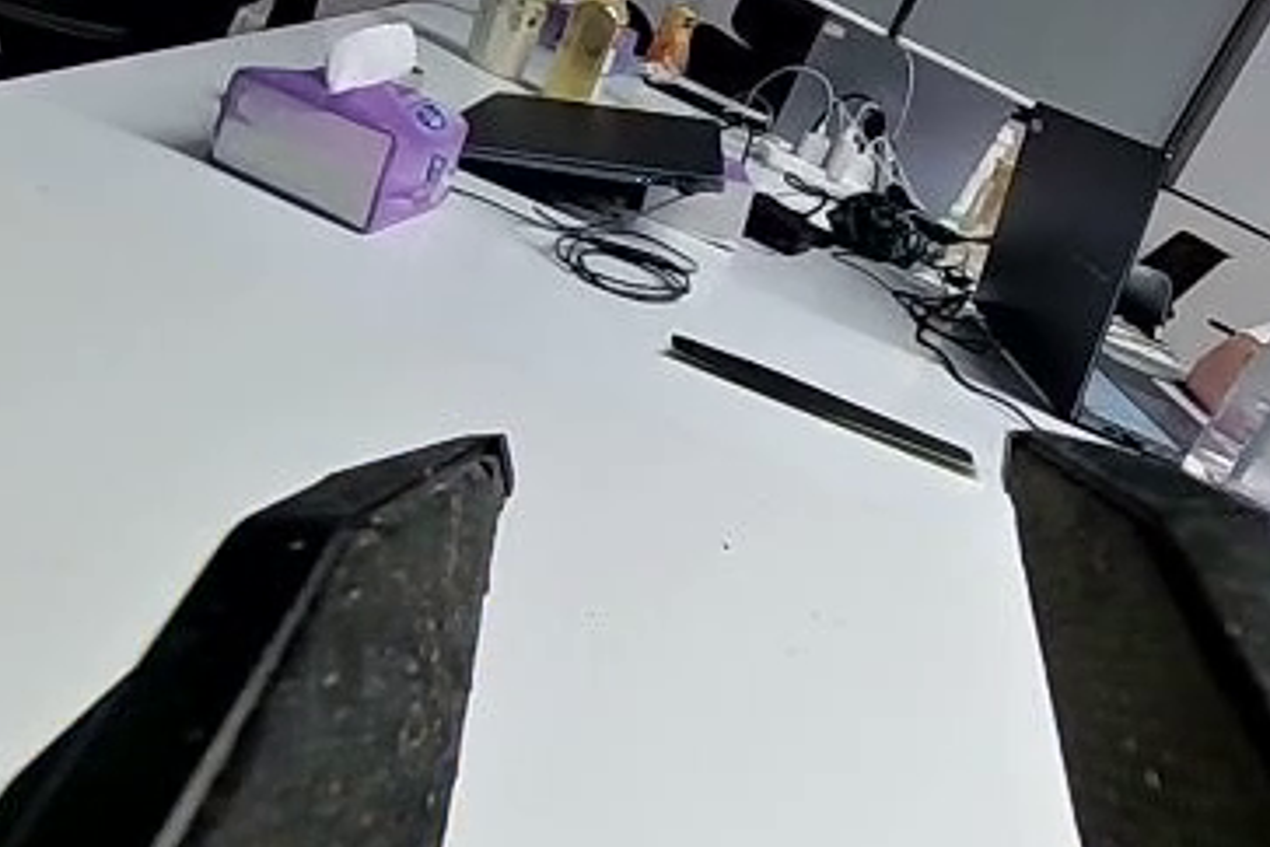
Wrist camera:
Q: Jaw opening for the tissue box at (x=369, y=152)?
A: 0.064 meters
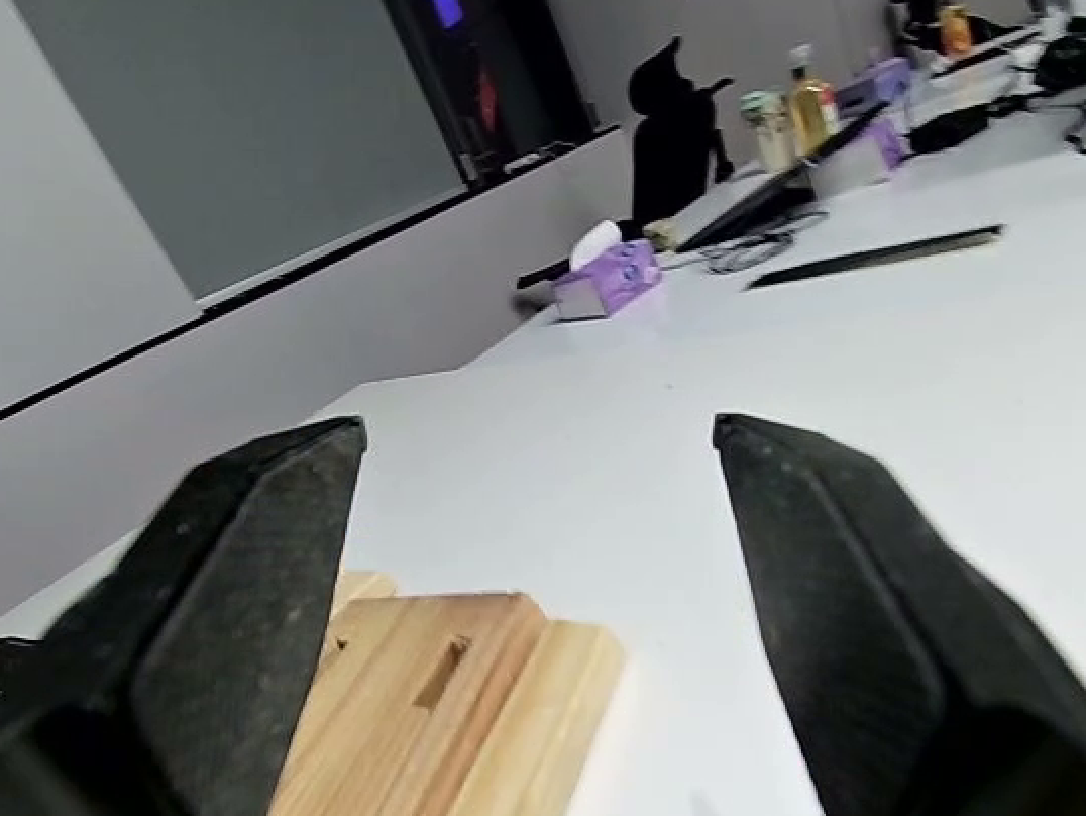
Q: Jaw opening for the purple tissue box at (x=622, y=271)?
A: 0.066 meters
